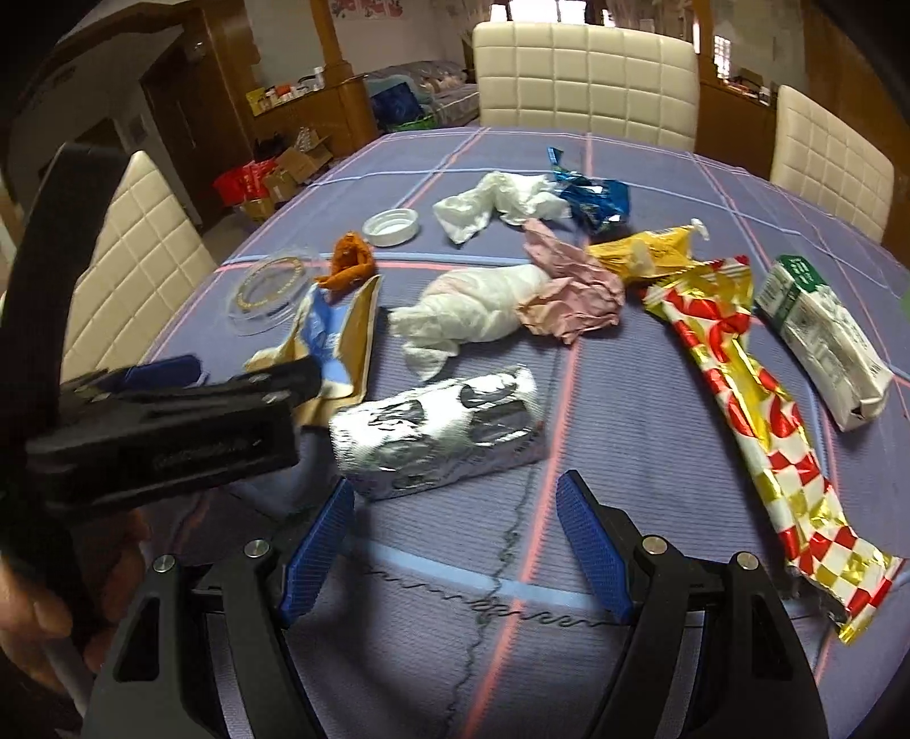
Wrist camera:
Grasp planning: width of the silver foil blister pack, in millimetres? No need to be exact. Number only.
36
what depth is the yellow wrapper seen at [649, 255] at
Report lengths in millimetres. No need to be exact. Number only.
155
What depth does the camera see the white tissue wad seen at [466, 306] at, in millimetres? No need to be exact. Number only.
147
